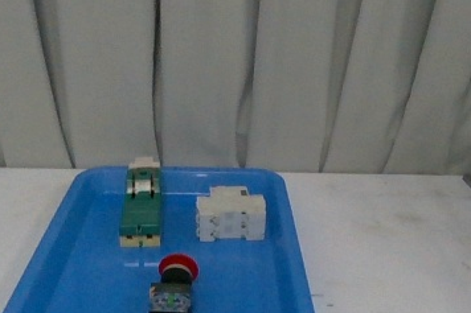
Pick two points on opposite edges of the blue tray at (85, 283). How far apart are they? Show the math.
Physical span ≈ 26.4 cm
Edges: (30, 260), (303, 265)
Span in pixels = √((303 − 30)² + (265 − 260)²) = 273 px
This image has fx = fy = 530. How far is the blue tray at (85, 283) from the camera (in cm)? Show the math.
Depth = focal length × physical span / span in pixels = 530 × 26.4 / 273 = 51.3 cm
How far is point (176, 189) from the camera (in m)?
0.69
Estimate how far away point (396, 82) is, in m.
0.68
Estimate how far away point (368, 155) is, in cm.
73.0
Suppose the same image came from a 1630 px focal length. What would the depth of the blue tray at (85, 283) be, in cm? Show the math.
Depth = focal length × physical span / span in pixels = 1630 × 26.4 / 273 = 157.6 cm
